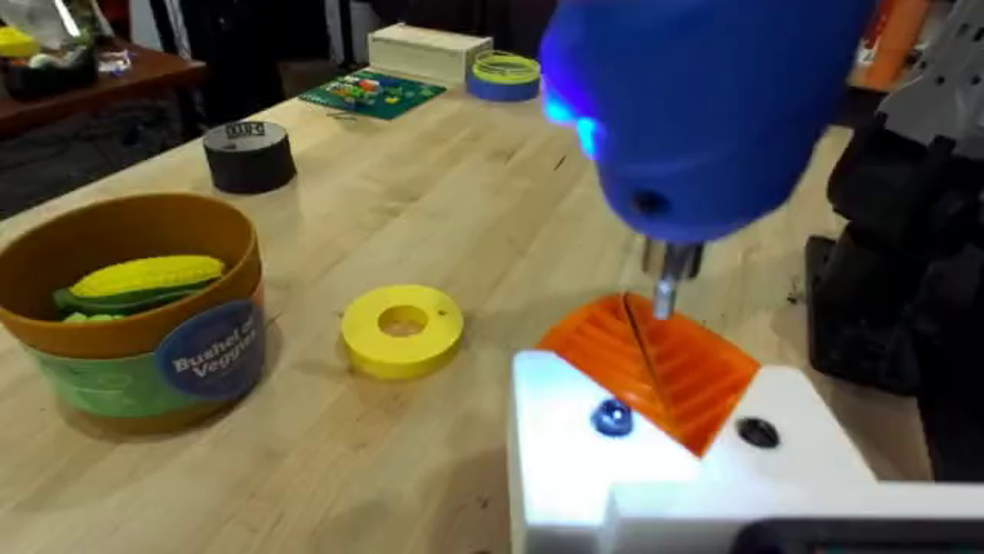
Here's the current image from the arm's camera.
Give your best guess for how wide the black tape roll at pixel (251, 157) is. Report lengths in cm. -> roughly 8.3 cm
Which is the more distant of the round yellow disc at pixel (402, 330) and the black tape roll at pixel (251, 157)? -> the black tape roll
Estimate the distance between the camera and the yellow corn vegetable at pixel (142, 283). Report lengths in cm. -> roughly 34.4 cm
